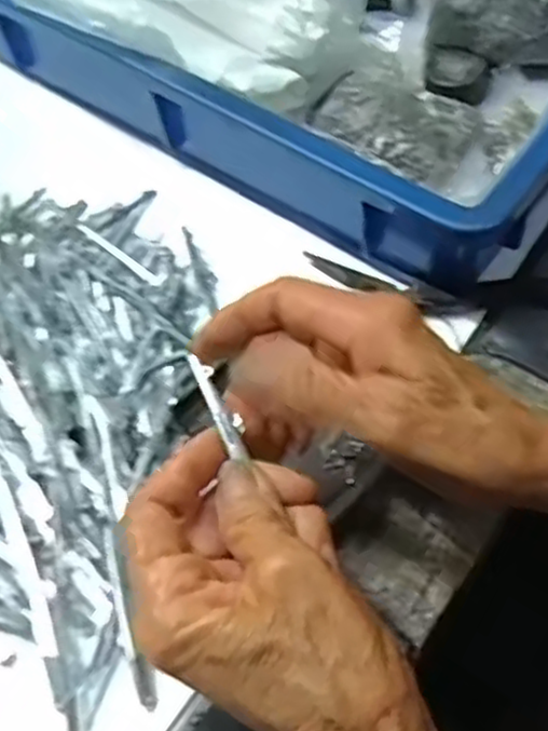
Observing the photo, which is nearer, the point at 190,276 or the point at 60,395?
the point at 60,395

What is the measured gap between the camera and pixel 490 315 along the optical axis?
403 mm

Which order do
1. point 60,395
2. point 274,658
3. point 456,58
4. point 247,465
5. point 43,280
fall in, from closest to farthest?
point 274,658
point 247,465
point 60,395
point 43,280
point 456,58

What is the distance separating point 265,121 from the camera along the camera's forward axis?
399 mm

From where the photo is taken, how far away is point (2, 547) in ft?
1.137

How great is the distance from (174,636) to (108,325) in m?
0.204

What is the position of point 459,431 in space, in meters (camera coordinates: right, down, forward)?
(0.060, 0.021, 0.263)

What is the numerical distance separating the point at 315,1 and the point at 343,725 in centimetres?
37.7

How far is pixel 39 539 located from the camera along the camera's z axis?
1.115ft

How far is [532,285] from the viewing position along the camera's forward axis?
397 mm

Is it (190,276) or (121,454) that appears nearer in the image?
(121,454)

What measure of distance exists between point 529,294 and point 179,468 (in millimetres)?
217

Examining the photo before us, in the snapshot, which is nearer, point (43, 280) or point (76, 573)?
point (76, 573)

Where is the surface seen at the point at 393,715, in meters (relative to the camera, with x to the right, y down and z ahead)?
(0.032, 0.092, 0.219)

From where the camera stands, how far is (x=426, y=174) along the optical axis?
44.5cm

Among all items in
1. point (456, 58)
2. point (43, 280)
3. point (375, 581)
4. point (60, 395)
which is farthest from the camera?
point (456, 58)

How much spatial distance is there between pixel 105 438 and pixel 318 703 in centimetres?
17.2

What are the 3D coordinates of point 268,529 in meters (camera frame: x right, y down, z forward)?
(-0.002, 0.050, 0.251)

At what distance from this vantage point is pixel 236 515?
26.5 centimetres

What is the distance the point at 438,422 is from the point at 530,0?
0.328m

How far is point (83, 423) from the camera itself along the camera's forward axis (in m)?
0.366

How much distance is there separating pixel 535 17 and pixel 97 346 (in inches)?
12.61

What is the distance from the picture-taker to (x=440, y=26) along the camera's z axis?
0.493 meters
